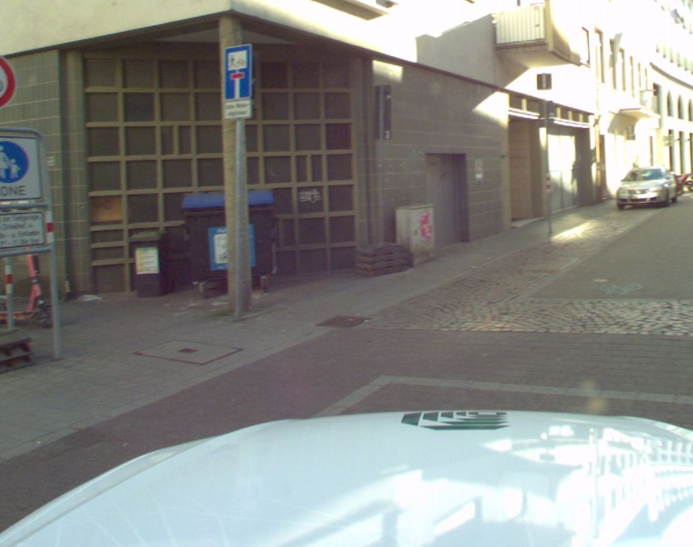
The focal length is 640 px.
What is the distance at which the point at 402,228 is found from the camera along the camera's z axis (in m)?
11.1

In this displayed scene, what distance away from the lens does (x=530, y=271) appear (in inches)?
383

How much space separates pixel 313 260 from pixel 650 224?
8.96 m

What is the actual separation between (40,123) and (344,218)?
15.4ft

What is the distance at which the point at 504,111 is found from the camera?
617 inches

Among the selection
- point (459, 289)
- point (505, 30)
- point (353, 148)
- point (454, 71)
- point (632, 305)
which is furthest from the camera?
point (505, 30)

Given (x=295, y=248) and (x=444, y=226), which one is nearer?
(x=295, y=248)

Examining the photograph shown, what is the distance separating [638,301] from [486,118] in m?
8.76

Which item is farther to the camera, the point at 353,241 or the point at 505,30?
the point at 505,30

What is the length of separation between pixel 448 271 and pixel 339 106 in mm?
3235

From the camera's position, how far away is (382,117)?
10204 mm

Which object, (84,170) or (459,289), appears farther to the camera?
(84,170)

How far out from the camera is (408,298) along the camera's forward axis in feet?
28.0

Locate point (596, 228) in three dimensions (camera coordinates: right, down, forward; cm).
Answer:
(619, -104, 1519)

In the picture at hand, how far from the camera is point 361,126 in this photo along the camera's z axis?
1061 centimetres

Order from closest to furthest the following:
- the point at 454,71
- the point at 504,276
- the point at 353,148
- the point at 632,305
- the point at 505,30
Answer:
the point at 632,305
the point at 504,276
the point at 353,148
the point at 454,71
the point at 505,30

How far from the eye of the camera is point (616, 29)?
1088 inches

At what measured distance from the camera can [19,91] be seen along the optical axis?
6.59 m

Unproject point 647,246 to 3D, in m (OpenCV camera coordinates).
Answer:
(5.48, -0.43, 11.08)

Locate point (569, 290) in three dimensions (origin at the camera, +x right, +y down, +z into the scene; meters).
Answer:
(2.77, 0.23, 7.77)

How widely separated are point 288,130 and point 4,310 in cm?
449

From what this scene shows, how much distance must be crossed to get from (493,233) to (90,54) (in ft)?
30.2

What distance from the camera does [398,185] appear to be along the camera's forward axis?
11335 millimetres
